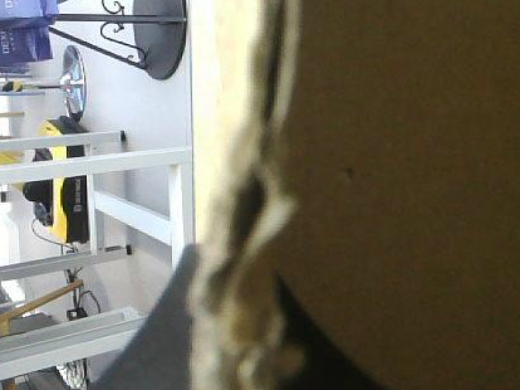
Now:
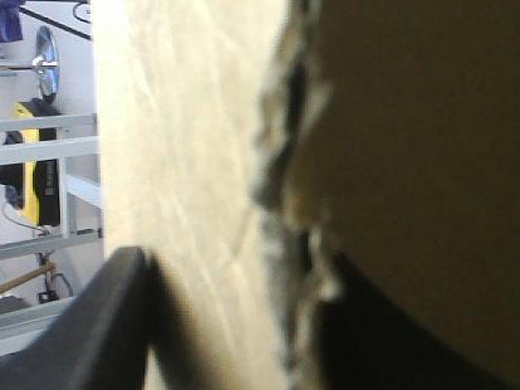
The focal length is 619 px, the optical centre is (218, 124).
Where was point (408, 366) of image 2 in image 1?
on the gripper
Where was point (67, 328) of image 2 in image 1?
on the gripper
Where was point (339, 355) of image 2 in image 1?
on the gripper
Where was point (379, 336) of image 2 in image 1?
on the gripper
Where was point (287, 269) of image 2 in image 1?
moved
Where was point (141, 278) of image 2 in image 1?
on the gripper
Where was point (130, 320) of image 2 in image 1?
on the gripper
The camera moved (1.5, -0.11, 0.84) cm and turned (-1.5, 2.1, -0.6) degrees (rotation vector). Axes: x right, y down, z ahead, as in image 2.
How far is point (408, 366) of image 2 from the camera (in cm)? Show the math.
Match in image 1: it moves with the camera, so can't triangulate
Estimated depth ≈ 7.4 cm
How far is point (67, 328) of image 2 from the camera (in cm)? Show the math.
Match in image 1: it moves with the camera, so can't triangulate
Estimated depth ≈ 8.6 cm
